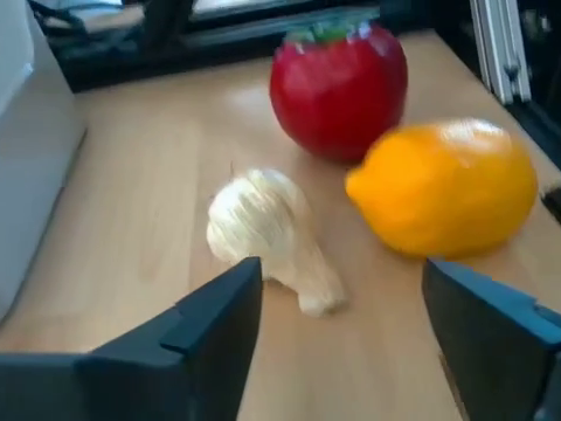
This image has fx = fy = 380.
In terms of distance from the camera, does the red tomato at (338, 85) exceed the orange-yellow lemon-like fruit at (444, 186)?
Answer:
yes
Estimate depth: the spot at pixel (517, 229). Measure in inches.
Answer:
Somewhere near 5.5 in.
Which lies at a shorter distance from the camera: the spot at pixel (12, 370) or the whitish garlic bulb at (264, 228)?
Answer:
the spot at pixel (12, 370)
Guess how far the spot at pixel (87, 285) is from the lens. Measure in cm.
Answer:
Maybe 17.6 cm.
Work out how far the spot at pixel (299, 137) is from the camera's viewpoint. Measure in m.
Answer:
0.192 m or so.
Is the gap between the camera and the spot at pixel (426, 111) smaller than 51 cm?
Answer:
yes
